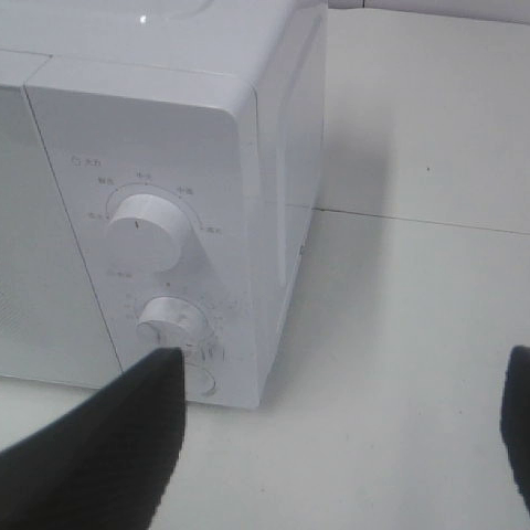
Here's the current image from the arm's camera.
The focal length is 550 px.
How far laterally do the gripper fingers have to travel to be aligned with the microwave at (x=159, y=124)?
[a] left: 8 centimetres
[b] right: 8 centimetres
a
Looking at this frame, should the TCP go left to align with the round button at (x=149, y=231)?
[a] Yes
[b] No
a
What's the remaining forward stroke to the round button at (x=149, y=231)?
[a] 26 centimetres
[b] 15 centimetres
b
